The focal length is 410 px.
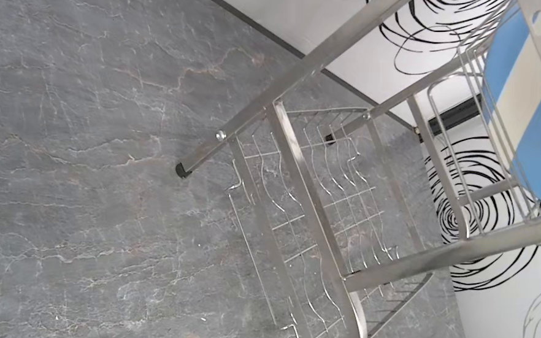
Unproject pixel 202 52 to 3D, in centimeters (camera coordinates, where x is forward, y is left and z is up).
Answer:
(54.6, 8.7, 13.5)

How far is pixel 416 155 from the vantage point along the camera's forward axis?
914 mm

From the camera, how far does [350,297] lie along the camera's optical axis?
0.32 metres

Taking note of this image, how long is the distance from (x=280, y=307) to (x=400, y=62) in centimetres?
54.4

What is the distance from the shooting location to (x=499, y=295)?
2.657 feet

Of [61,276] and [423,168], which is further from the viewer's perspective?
[423,168]

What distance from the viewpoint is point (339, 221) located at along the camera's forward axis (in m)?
0.62

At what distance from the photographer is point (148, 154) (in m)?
0.42

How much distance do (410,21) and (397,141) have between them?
223 mm

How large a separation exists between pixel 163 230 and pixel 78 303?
0.346 ft

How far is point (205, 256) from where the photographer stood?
42.6 centimetres

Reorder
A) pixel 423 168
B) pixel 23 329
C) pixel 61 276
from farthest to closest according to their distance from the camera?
pixel 423 168 > pixel 61 276 > pixel 23 329

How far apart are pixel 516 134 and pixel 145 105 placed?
1.141 ft

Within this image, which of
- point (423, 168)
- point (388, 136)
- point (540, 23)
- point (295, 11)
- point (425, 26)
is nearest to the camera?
point (540, 23)

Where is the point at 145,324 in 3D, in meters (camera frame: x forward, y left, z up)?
(0.351, 0.112, -0.130)

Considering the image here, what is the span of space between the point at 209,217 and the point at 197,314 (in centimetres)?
10.2

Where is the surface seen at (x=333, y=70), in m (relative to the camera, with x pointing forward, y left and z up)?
(0.816, -0.120, 0.168)

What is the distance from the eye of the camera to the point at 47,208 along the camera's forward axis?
0.33 m

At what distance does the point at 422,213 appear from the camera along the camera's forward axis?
2.733ft

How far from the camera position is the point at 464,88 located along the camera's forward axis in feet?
2.97

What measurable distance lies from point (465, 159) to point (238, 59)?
1.978ft

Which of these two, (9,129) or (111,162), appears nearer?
(9,129)

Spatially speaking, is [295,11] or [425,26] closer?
[295,11]
